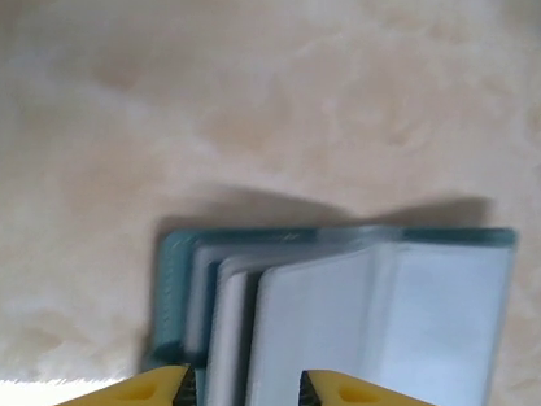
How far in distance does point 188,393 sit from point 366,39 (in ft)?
0.47

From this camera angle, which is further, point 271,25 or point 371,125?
point 371,125

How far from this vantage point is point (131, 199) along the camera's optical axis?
15.4 centimetres

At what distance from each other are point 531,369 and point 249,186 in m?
0.21

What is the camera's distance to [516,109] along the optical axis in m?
0.23

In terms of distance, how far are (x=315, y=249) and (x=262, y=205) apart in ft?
0.08

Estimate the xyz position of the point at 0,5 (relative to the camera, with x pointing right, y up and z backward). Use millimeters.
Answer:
(-69, 50, -126)

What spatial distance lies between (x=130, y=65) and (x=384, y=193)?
0.361 ft

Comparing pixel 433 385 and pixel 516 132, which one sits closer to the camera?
pixel 433 385

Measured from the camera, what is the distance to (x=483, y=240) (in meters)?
0.22

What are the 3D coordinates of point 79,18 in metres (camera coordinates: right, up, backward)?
(-0.052, 0.050, -0.136)

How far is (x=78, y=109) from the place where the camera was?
0.14m

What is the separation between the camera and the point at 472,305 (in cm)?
21.9

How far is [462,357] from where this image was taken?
22.4 centimetres

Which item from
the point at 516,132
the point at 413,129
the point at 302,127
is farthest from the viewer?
the point at 516,132

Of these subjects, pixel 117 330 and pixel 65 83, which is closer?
pixel 65 83

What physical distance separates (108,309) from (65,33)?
8.2 centimetres

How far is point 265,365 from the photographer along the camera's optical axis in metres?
0.16

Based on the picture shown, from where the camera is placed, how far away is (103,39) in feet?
0.46

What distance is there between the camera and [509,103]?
23.2 cm

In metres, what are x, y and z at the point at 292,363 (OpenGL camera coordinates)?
(0.007, -0.053, -0.170)

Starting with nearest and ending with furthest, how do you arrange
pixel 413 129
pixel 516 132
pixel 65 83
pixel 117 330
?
pixel 65 83 < pixel 117 330 < pixel 413 129 < pixel 516 132

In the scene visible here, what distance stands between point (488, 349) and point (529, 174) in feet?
0.28
